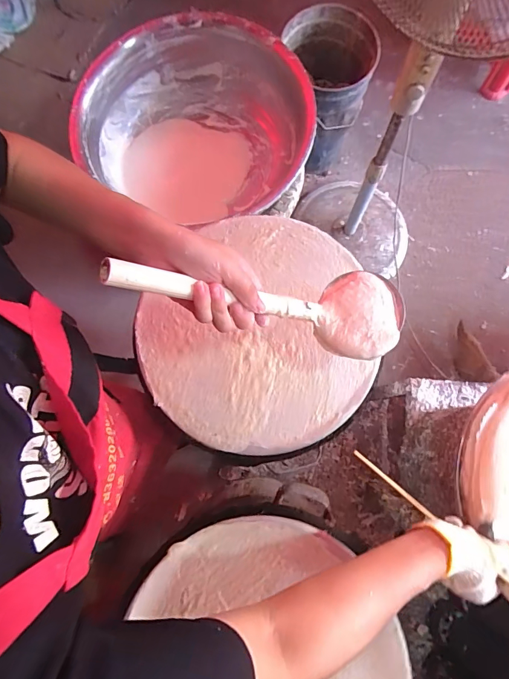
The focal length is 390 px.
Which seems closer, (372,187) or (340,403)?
(340,403)

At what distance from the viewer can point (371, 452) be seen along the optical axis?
133.4cm

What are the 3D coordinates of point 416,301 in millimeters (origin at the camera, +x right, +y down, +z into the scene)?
(603, -142, 1449)

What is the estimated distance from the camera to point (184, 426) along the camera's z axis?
580 millimetres

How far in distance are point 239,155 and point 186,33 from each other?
0.930 feet

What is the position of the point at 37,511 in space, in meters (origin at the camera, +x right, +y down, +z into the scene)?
(-0.157, 0.124, 0.288)

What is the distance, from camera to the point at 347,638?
1.142ft

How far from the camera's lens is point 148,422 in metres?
0.791

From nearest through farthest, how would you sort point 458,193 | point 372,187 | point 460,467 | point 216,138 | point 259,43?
point 460,467 < point 259,43 < point 216,138 < point 372,187 < point 458,193

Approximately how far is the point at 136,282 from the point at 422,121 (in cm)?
181.0

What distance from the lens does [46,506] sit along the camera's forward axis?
0.299 meters

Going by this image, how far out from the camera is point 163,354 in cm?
60.2

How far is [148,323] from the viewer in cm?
60.8

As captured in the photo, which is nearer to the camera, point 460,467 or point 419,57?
point 460,467

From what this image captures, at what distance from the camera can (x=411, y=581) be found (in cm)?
39.7

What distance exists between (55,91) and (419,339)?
1870mm

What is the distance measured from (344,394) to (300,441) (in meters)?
0.095

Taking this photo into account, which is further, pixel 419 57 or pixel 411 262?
pixel 411 262

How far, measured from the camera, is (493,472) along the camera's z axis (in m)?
0.518

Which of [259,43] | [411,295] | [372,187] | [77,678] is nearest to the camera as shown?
[77,678]

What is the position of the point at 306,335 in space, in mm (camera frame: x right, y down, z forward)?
(79, -6, 597)

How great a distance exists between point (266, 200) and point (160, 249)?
50.9cm

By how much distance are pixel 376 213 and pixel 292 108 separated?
2.439 feet
